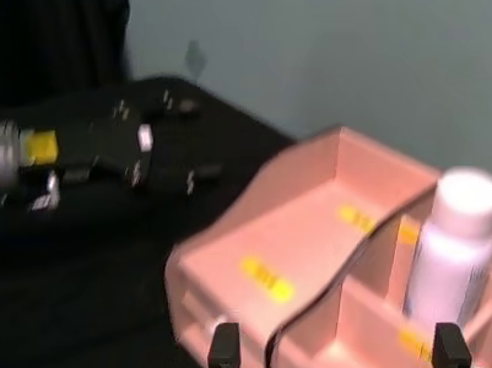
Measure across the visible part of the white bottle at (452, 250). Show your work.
Real size ≈ 4.1 cm
Edge pixels: (419, 242), (491, 260)
Apparent size = √((491 - 419)² + (260 - 242)²) = 74 px
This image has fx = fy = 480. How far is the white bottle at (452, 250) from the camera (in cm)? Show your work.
Distance = focal length × real size / apparent size = 480 × 4.1 / 74 = 26.6 cm
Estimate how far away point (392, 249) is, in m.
0.353
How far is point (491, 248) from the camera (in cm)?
27.1
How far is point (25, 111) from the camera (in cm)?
72.7
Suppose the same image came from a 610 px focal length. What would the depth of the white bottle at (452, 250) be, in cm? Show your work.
Distance = focal length × real size / apparent size = 610 × 4.1 / 74 = 33.8 cm
